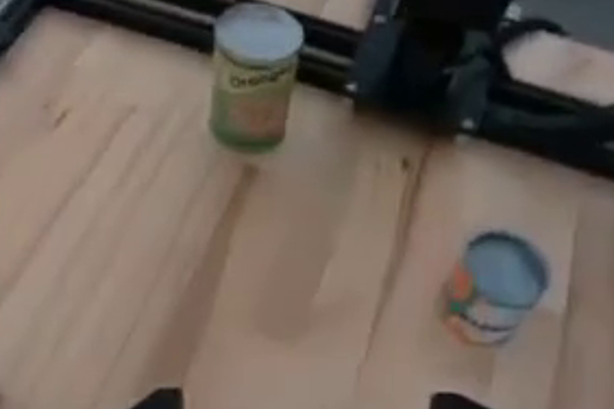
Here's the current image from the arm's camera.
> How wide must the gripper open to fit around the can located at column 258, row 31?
Roughly 6.1 cm.
